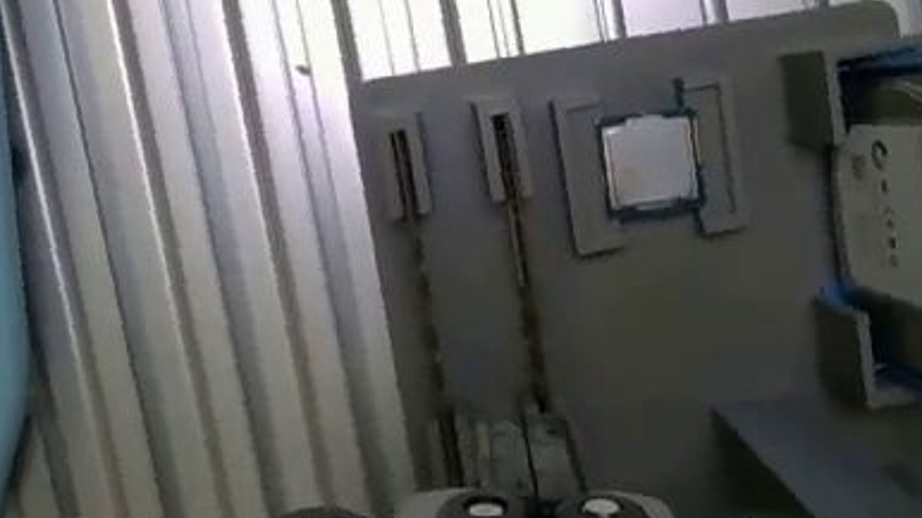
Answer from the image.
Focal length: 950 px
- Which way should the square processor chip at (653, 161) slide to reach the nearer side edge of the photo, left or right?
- right
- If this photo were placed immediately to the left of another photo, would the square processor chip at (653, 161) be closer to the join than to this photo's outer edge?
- yes
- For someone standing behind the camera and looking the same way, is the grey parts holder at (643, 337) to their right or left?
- right
